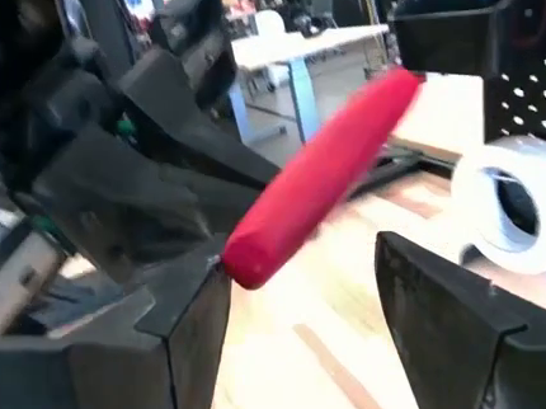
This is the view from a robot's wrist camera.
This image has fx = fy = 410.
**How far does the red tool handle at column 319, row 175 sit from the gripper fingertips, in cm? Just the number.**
3.0

